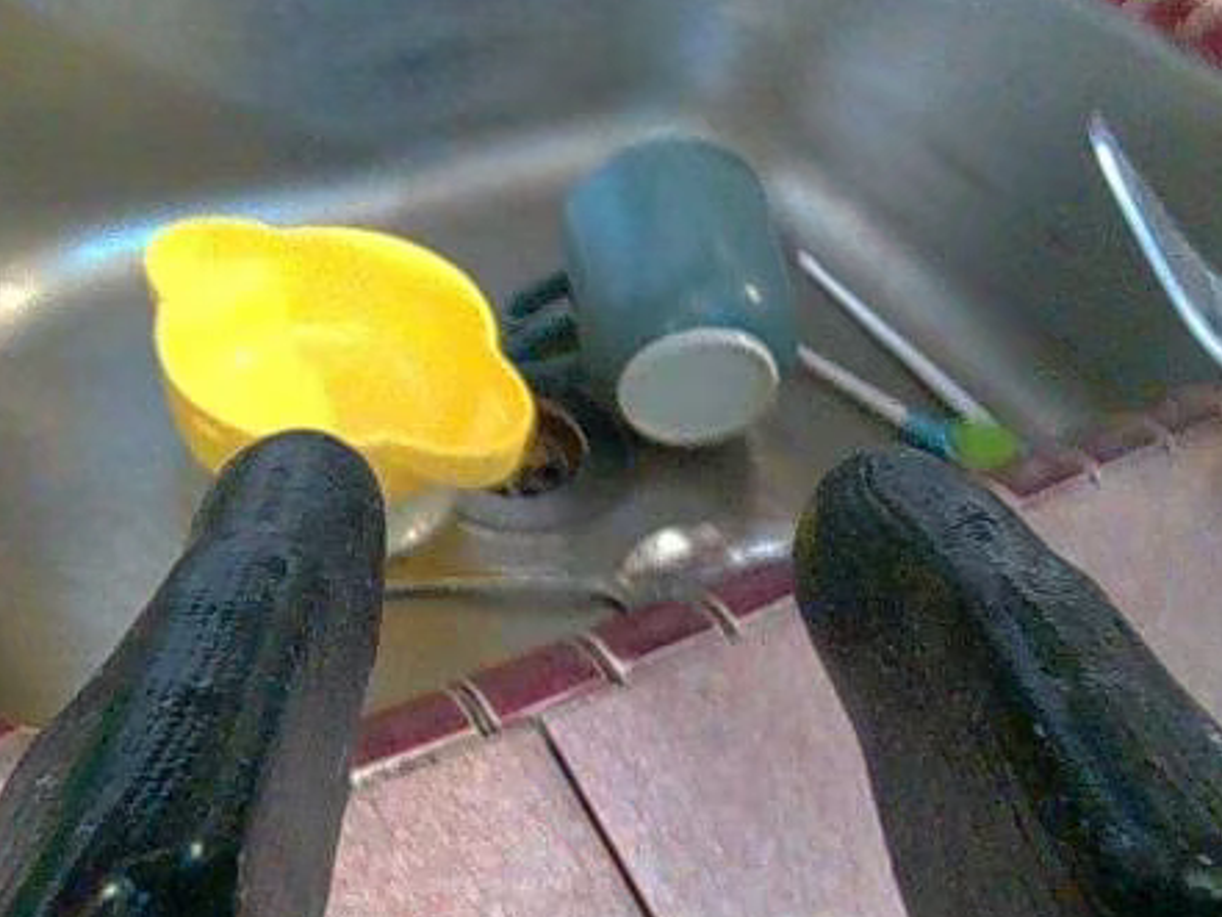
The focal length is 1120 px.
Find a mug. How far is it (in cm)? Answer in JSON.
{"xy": [677, 325], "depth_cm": 36.8}
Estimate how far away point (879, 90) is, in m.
0.46
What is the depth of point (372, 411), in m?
0.38
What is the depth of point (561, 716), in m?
0.15
